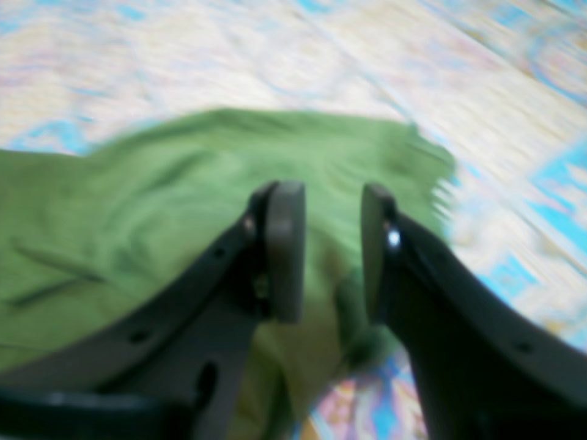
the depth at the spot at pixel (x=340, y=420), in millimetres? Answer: 181
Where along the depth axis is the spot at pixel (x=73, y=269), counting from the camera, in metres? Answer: 0.269
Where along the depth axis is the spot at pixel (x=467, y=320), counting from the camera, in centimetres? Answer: 5.8
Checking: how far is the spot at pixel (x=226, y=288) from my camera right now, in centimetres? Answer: 7.9
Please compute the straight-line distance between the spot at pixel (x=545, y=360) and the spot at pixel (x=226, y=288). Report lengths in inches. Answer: 2.5
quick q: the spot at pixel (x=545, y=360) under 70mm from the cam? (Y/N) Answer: Y.
